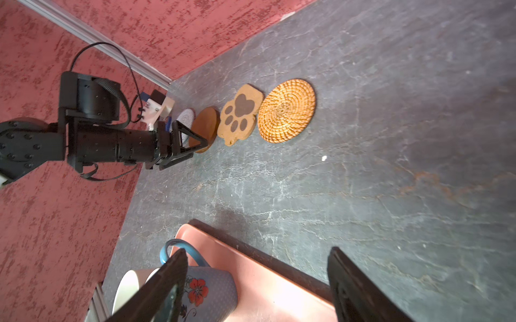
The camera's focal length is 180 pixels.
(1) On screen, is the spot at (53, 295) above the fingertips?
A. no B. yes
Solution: A.
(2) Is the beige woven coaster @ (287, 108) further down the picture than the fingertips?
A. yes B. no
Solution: B.
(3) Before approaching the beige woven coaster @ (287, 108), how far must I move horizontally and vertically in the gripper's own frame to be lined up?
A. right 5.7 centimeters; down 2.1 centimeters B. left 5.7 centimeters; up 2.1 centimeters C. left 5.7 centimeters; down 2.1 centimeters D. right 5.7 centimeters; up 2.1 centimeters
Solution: D.
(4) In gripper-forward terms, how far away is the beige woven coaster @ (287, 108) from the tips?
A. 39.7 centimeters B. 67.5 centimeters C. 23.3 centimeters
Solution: C.
